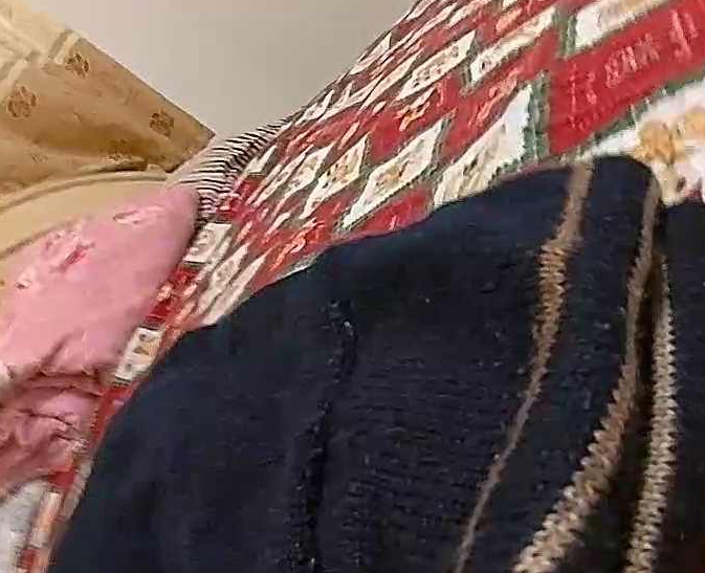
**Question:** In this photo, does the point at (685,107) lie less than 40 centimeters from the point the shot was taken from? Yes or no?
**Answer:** Yes

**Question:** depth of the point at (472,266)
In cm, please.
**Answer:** Approx. 13.9 centimeters

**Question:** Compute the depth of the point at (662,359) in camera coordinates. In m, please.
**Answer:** Approx. 0.107 meters

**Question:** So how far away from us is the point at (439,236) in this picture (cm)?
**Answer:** Approx. 15.6 centimeters

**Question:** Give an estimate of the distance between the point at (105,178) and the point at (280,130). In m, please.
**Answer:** Approx. 0.566 meters

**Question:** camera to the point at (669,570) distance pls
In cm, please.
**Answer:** Approx. 8.2 centimeters

